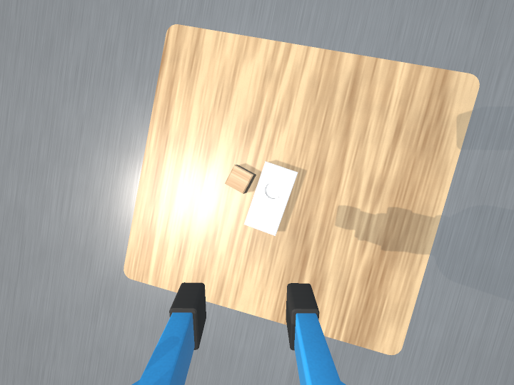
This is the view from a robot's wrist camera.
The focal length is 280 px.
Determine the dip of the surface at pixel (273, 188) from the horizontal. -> About 0°.
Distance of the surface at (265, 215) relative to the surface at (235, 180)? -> About 1.9 inches.
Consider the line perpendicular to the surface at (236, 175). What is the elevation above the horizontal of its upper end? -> About 90°.
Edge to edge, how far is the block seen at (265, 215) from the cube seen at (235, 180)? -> About 0.3 inches.
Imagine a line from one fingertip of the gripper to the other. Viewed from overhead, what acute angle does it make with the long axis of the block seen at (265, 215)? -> About 72°.
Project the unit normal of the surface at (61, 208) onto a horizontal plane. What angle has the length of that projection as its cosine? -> About 90°.
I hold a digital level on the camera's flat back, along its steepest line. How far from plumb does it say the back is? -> About 81°.
